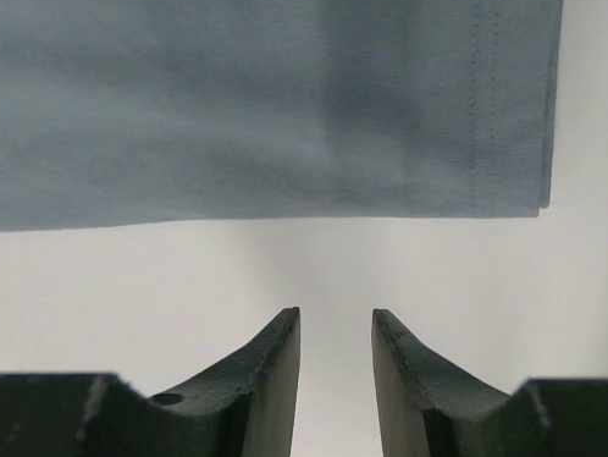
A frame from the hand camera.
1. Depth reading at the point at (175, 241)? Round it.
24 centimeters
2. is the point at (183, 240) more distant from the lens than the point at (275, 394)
yep
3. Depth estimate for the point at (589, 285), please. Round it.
20 centimeters
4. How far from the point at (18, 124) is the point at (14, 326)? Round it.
18 centimeters
